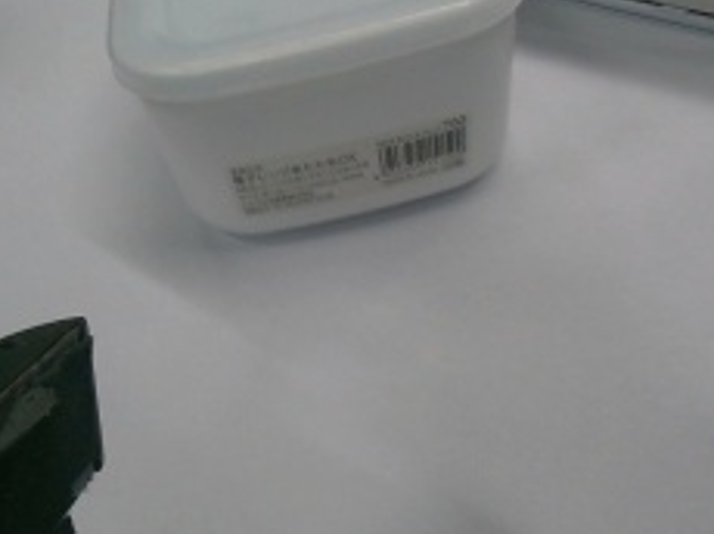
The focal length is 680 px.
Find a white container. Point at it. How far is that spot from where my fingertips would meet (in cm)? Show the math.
Where the fingertips would meet: at (406, 343), depth: about 11.2 cm
White container: at (315, 45), depth: about 16.1 cm
Forward = object depth - fingertip depth = 16.1 - 11.2 = 4.9 cm
Right of the fingertips: about -1.8 cm
Down from the fingertips: about -6.8 cm
Distance = sqrt(forward^2 + right^2 + down^2) = sqrt(4.9^2 + (-1.8)^2 + (-6.8)^2) = 8.6 cm
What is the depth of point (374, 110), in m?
0.176
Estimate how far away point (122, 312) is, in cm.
20.6
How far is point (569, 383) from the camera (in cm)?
16.7
